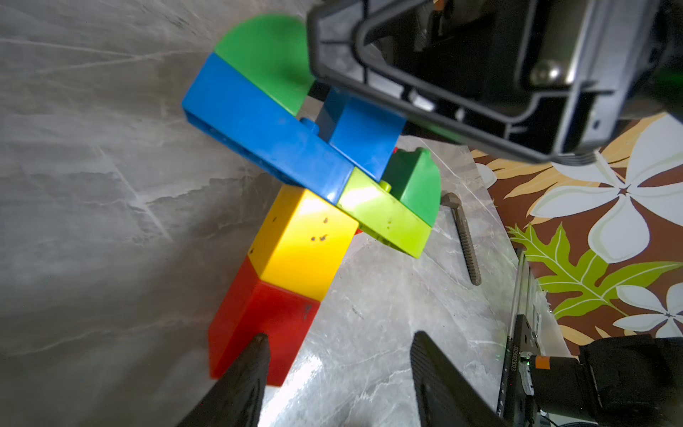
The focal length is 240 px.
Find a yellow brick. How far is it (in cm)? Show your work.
Location: (304, 236)
Endpoints: (280, 287), (323, 200)
Size in pixels = sqrt((323 - 280)^2 + (287 - 200)^2) = 97 px
True size ≈ 3.6 cm
Depth = focal length * true size / size in pixels = 240 * 3.6 / 97 = 8.9 cm
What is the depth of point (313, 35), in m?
0.06
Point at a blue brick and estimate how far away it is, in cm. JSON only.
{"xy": [226, 105], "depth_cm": 7.8}
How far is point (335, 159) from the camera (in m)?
0.09
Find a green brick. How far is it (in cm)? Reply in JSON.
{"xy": [264, 48], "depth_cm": 8.1}
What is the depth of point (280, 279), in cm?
9.2
